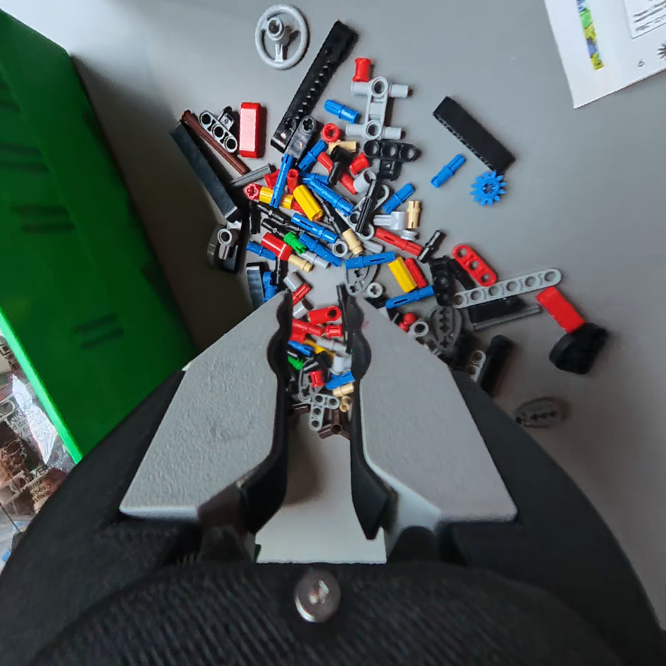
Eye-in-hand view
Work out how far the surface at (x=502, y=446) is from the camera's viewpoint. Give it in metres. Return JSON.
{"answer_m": 0.076}

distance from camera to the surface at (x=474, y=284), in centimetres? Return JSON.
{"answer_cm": 17.9}

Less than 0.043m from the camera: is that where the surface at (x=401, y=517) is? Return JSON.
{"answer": false}

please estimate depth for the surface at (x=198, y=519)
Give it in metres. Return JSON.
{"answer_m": 0.062}

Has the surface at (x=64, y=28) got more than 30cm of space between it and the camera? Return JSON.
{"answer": false}

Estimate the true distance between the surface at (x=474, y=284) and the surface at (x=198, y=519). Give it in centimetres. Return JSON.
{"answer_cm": 15.6}

